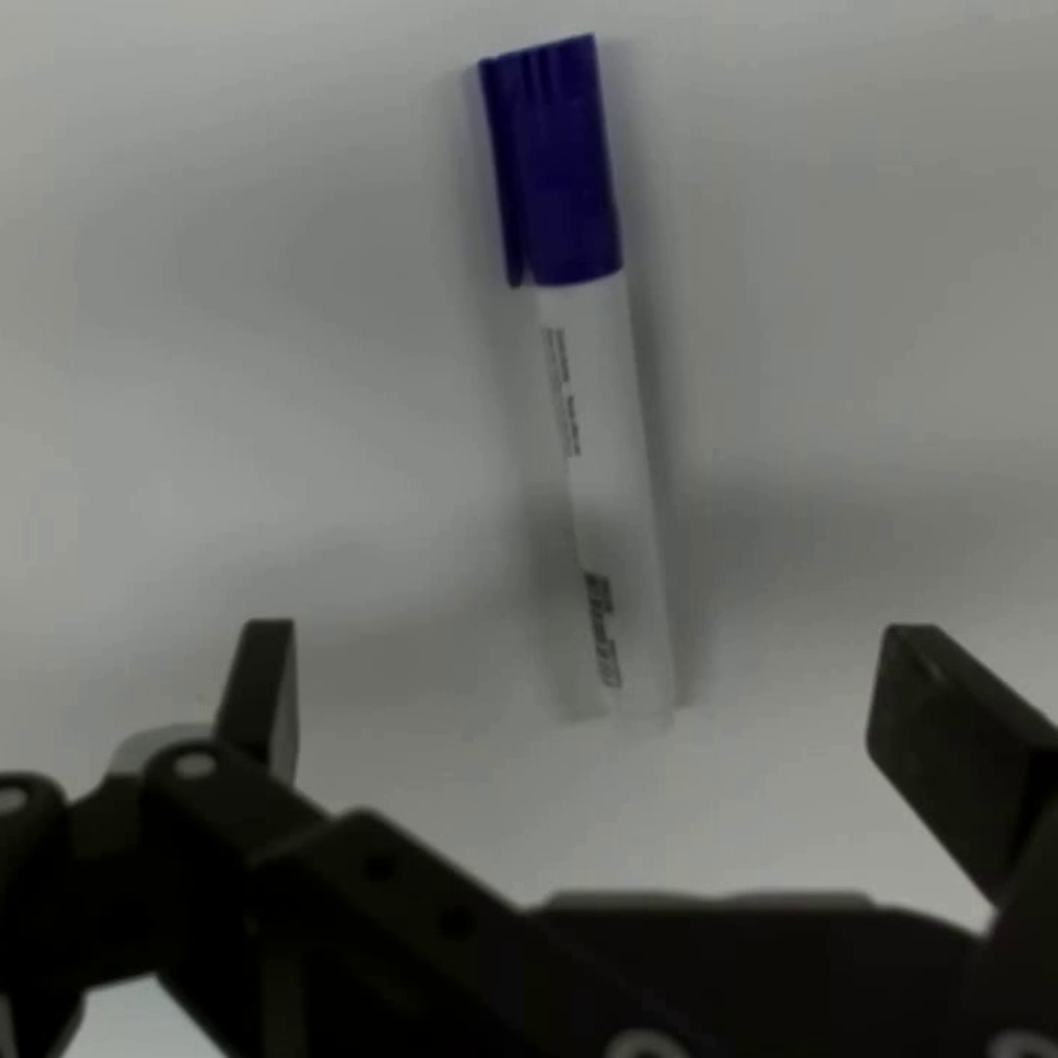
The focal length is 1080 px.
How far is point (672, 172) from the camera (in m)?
0.186
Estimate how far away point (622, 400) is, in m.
0.192
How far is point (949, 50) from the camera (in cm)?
17.8
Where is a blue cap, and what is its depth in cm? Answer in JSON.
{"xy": [537, 78], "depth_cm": 17.2}
